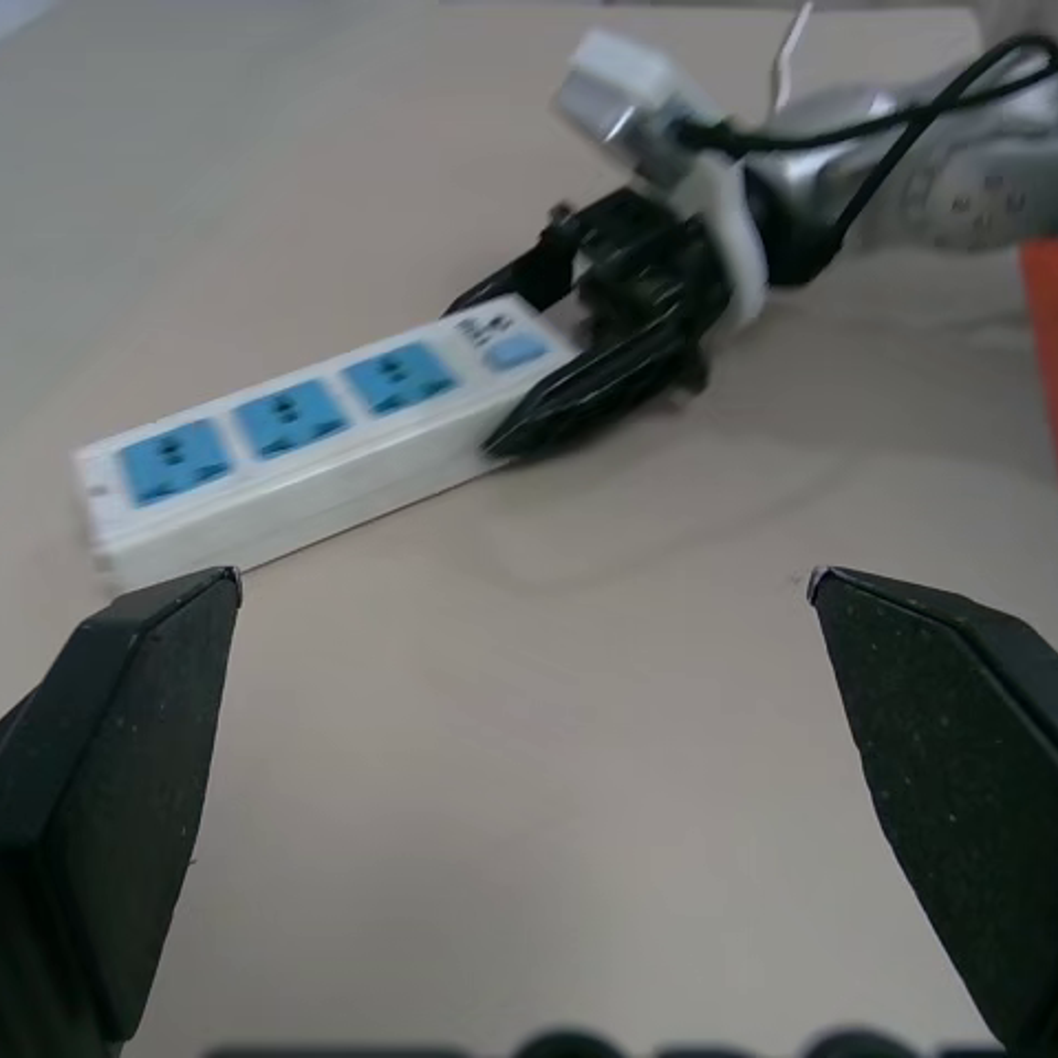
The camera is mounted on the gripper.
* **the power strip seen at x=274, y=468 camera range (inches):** 11.0
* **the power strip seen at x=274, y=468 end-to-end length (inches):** 6.3
